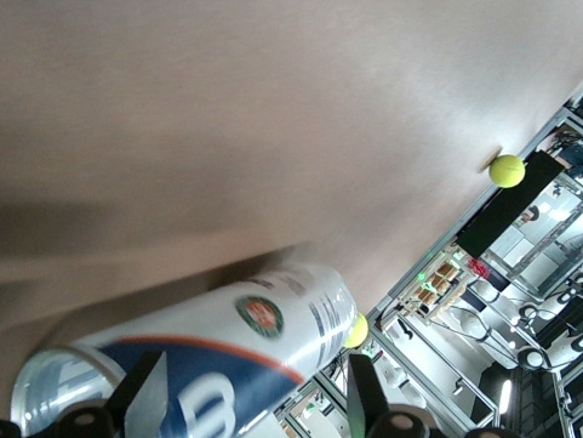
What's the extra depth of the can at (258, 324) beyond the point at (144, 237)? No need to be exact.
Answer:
0.05 m.
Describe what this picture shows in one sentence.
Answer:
A white and blue can lies on its side on a plain surface with two yellow-green tennis balls nearby, seen past gripper fingers, with a cluttered workspace containing robot arms in the background.
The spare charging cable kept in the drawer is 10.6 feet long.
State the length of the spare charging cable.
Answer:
The spare charging cable is 10.6 feet long.
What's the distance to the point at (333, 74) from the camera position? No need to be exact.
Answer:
0.19 m.
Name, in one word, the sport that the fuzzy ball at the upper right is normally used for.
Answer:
Tennis
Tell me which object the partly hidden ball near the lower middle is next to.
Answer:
The white and blue can
